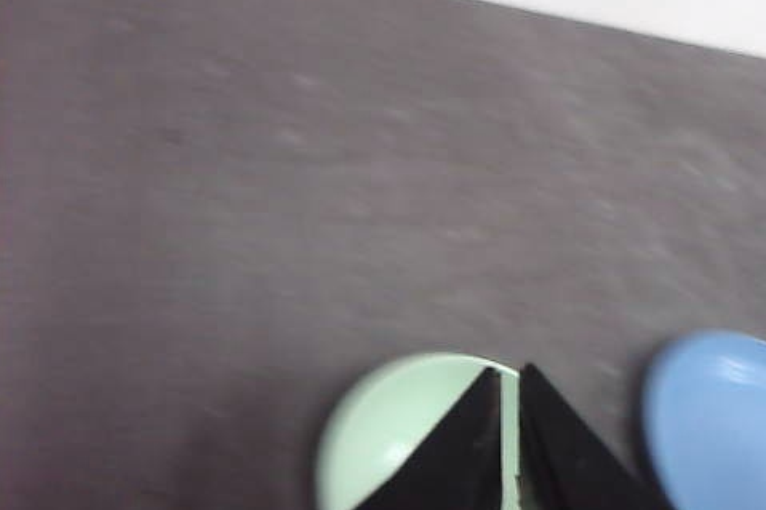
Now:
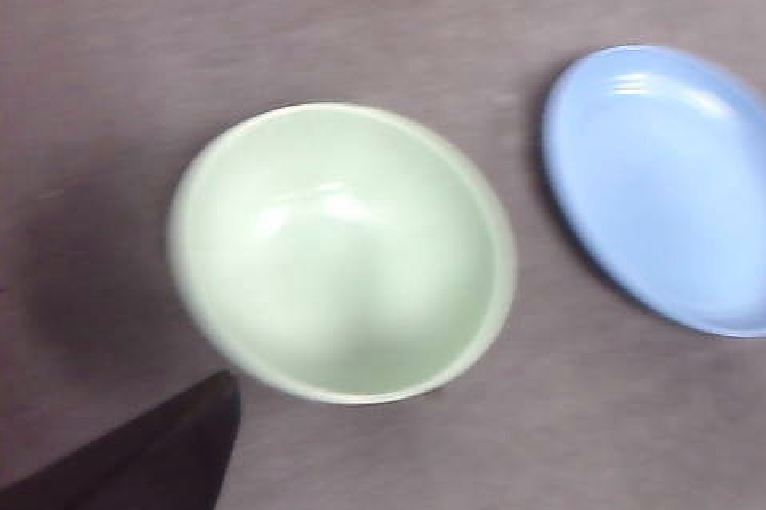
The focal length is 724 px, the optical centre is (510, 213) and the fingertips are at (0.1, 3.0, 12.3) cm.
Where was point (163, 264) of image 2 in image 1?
[300, 487]
